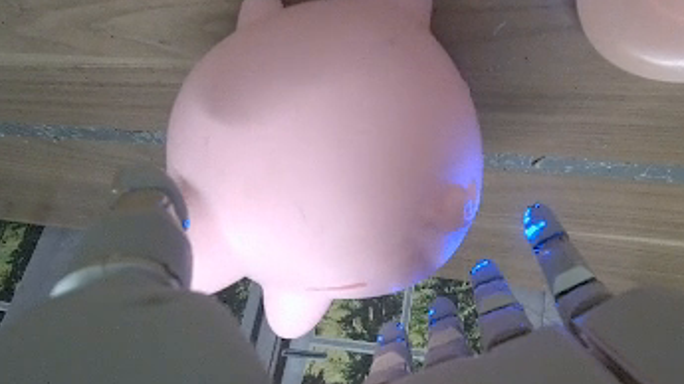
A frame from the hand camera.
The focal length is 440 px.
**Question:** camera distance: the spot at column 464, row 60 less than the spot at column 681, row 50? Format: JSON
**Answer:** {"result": false}

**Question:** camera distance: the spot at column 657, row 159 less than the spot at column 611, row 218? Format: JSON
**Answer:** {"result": true}

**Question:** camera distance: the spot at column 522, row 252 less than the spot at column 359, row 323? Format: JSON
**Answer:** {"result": true}

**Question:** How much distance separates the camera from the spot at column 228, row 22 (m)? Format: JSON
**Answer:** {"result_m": 0.245}

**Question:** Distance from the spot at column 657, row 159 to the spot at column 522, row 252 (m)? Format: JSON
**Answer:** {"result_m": 0.178}

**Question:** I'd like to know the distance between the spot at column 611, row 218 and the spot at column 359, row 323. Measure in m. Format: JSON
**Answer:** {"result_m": 0.320}

